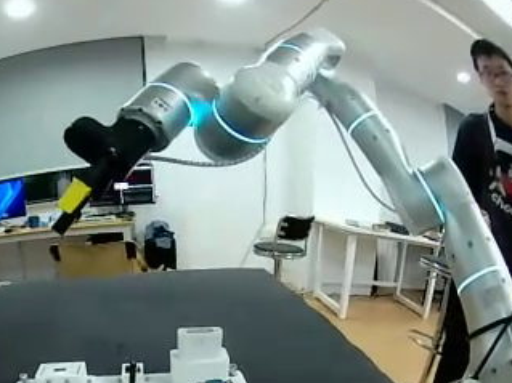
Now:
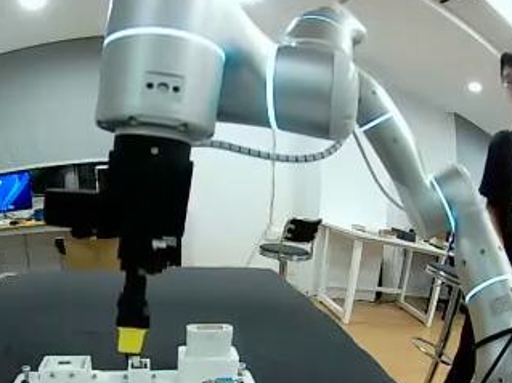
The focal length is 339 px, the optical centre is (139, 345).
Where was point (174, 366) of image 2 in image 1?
[166, 369]
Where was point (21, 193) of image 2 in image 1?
[15, 200]
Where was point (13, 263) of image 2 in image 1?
[9, 271]
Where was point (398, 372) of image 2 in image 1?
[393, 366]
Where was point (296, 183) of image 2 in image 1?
[288, 182]
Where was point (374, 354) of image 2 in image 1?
[372, 350]
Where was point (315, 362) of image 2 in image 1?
[306, 361]
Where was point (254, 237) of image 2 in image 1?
[248, 237]
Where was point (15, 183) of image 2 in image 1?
[8, 191]
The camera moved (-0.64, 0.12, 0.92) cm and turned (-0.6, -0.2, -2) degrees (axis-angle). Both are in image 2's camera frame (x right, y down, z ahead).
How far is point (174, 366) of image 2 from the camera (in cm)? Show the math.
Match in image 1: (166, 369)
Lens distortion: small
Without the rotation = (166, 369) rotated by (0.6, 0.2, 2) degrees = (166, 366)
Parallax in x = 166 - 174 = -8 px, too small to triangulate
Depth by eye ≈ 38.3 cm
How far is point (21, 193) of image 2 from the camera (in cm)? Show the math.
Match in image 1: (15, 200)
Lens distortion: too large to triangulate
Depth by eye ≈ 260.7 cm
